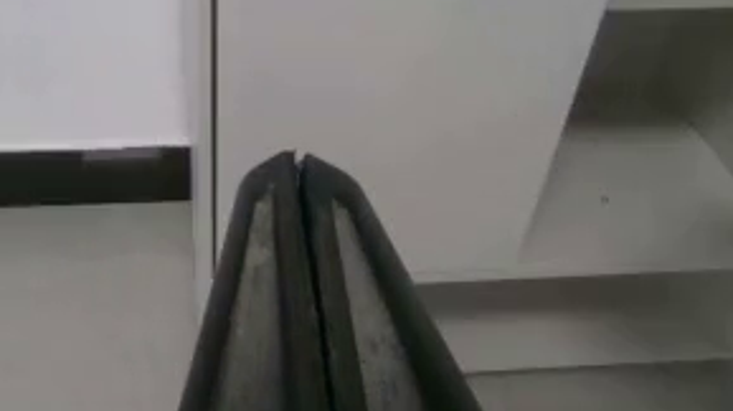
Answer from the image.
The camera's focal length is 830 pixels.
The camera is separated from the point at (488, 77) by 0.501m.
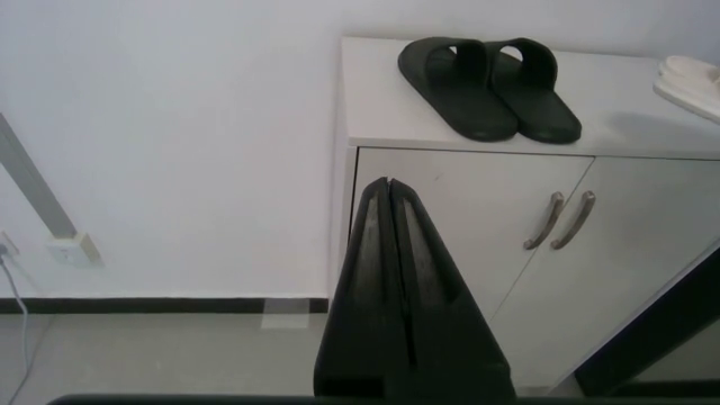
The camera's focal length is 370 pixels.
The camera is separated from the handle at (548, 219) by 0.389m.
